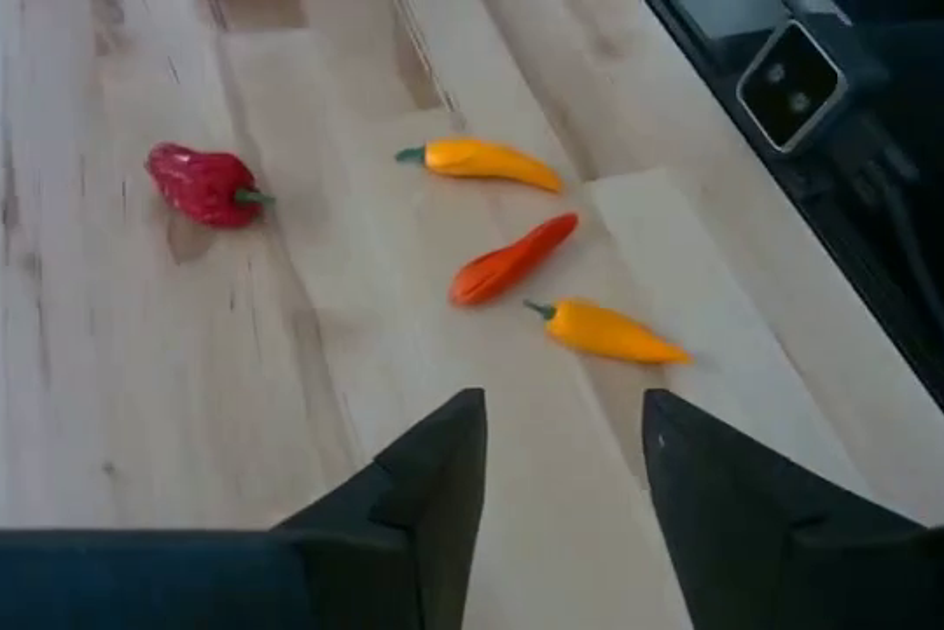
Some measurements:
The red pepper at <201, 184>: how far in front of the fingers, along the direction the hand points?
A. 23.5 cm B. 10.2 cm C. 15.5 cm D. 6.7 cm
B. 10.2 cm
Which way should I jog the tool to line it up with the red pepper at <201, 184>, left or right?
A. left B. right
A. left
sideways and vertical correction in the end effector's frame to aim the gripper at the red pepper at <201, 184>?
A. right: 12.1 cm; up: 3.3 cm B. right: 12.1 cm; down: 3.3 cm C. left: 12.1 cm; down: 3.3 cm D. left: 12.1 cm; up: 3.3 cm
D. left: 12.1 cm; up: 3.3 cm
